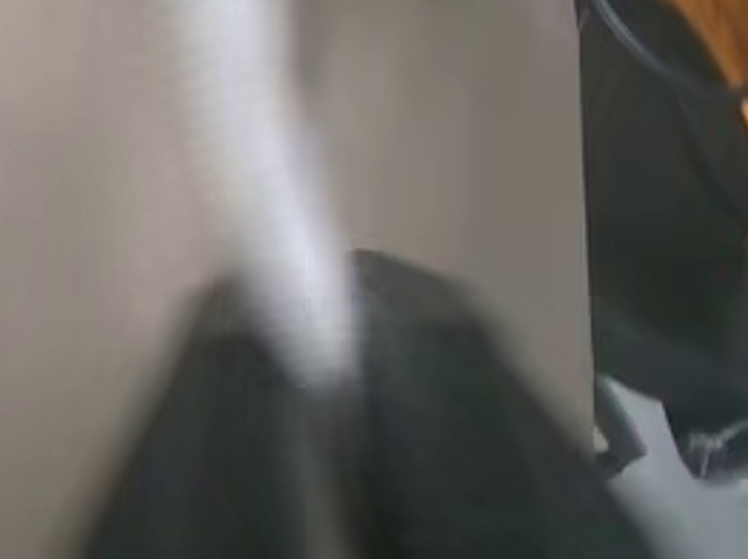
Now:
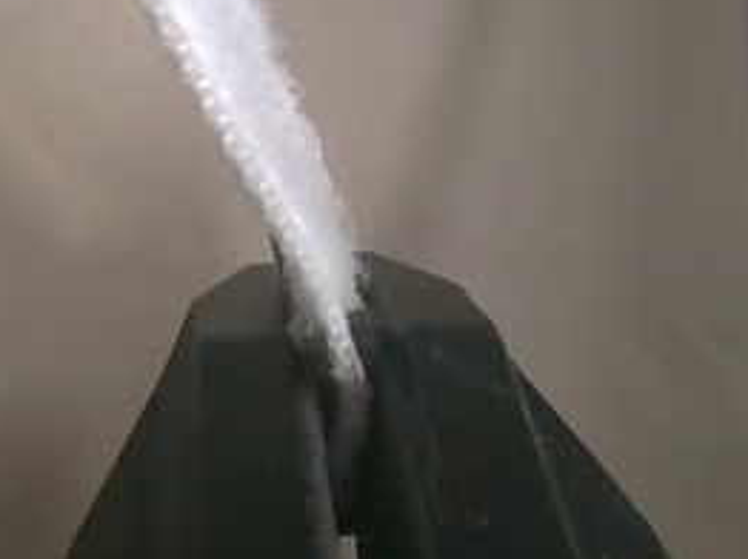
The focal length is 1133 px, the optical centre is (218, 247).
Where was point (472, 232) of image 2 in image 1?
hidden
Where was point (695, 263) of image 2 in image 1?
hidden
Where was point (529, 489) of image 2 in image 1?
on the gripper
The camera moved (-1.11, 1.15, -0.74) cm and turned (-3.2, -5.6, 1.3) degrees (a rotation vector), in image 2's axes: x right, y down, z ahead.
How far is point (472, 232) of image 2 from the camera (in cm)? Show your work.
Match in image 1: hidden, so can't triangulate
Depth by eye ~ 14.2 cm
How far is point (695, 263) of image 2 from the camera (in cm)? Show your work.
Match in image 1: hidden, so can't triangulate
Depth by eye ~ 16.7 cm
